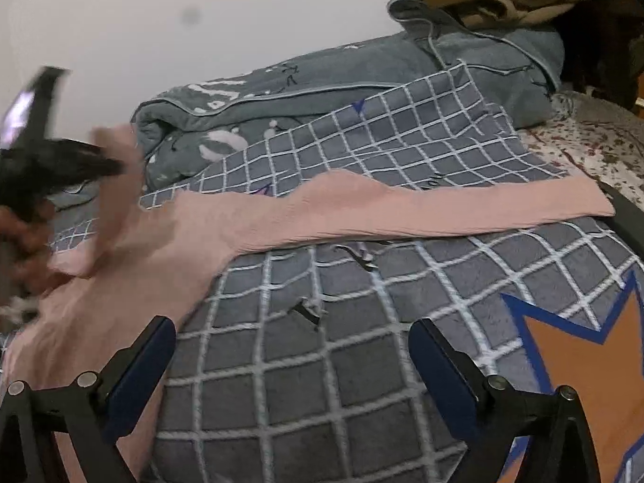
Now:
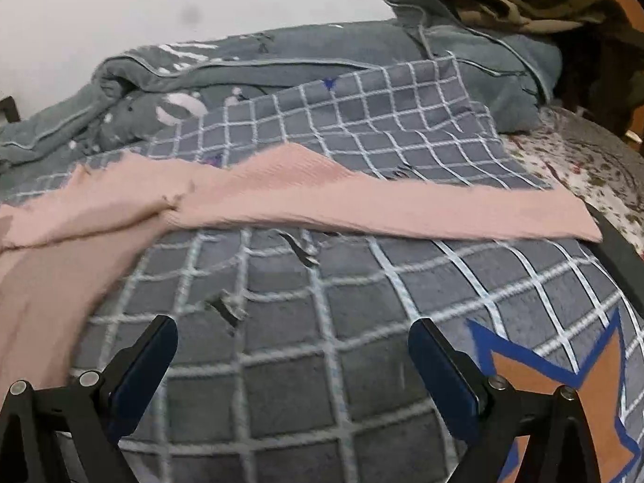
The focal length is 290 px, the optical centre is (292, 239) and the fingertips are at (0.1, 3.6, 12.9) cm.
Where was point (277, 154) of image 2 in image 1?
[322, 180]
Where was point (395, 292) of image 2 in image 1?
[441, 284]
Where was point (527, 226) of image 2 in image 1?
[545, 213]
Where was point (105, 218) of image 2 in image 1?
[172, 251]
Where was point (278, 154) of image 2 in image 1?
[323, 179]
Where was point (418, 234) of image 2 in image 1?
[454, 233]
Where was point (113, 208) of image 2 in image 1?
[178, 241]
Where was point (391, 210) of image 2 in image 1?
[429, 216]
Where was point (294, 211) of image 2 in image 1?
[348, 227]
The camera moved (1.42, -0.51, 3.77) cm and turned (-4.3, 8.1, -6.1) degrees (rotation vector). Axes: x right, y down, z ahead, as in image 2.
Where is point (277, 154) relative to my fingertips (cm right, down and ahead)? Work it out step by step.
In image 1: (322, 180)
Lens distortion: too large to triangulate
Depth by eye ≈ 24.9 cm
Right of the camera ≈ -1.4 cm
Down from the camera ≈ -7.5 cm
From the fingertips = (right, down, depth) − fingertips = (-1.4, -7.5, 24.9) − (0.1, 3.6, 12.9) = (-1.5, -11.1, 12.0) cm
Would closing now pinch that exact spot? no
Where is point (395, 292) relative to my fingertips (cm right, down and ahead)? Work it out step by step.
In image 1: (441, 284)
Lens distortion: too large to triangulate
Depth by eye ≈ 14.1 cm
Right of the camera ≈ 5.3 cm
Down from the camera ≈ 2.8 cm
From the fingertips = (right, down, depth) − fingertips = (5.3, 2.8, 14.1) − (0.1, 3.6, 12.9) = (5.2, -0.8, 1.2) cm
Would closing now pinch that exact spot? no
